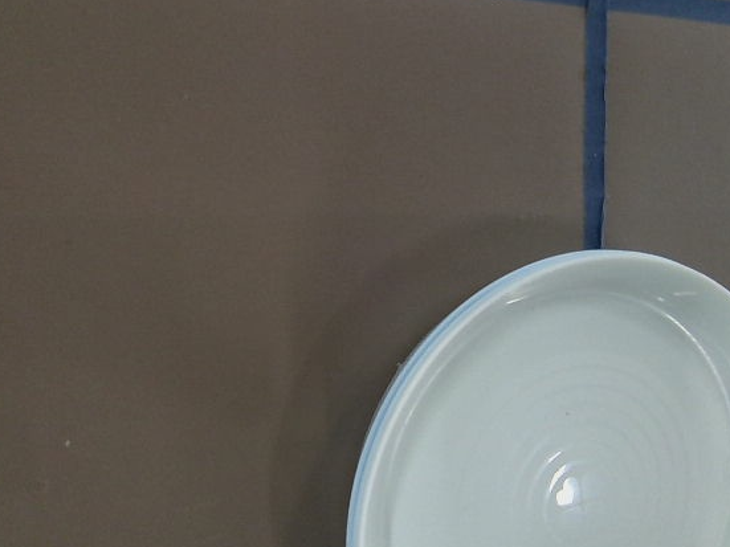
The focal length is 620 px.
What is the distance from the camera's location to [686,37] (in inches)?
9.92

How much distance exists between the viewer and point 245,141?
0.647ft

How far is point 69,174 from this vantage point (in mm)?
181

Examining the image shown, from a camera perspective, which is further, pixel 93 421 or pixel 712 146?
pixel 712 146

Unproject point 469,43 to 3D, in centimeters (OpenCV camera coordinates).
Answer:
(3.7, -8.1, 22.1)

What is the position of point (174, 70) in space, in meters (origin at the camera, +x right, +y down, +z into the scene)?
(-0.057, -0.061, 0.190)

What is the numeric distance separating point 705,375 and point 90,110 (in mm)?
240

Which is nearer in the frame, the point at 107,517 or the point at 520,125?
the point at 107,517

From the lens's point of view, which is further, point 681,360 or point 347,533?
point 681,360

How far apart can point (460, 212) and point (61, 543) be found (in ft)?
0.544

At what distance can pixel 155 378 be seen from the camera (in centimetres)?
19.1

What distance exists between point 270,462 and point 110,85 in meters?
0.127

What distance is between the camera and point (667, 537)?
24.6 cm

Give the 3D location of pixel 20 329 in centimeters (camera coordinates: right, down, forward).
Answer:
(-9.9, 1.6, 17.8)

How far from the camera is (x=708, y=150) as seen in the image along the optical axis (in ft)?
0.847

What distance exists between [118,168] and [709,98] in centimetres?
22.9

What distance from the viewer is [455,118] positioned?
220 millimetres

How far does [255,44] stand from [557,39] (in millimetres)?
112

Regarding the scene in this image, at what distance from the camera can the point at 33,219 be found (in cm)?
17.9

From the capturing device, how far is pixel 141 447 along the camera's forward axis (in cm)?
19.0

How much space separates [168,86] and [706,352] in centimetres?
21.8
